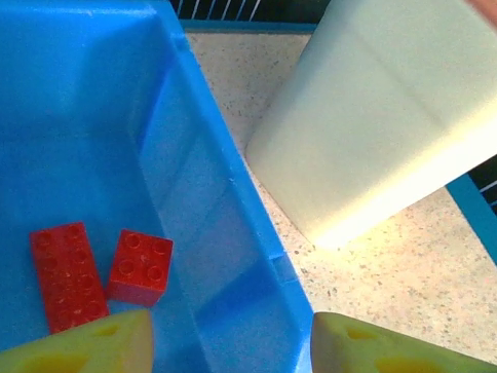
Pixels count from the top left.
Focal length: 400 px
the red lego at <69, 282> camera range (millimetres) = 226
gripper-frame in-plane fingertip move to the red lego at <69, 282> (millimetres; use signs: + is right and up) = (-92, -78)
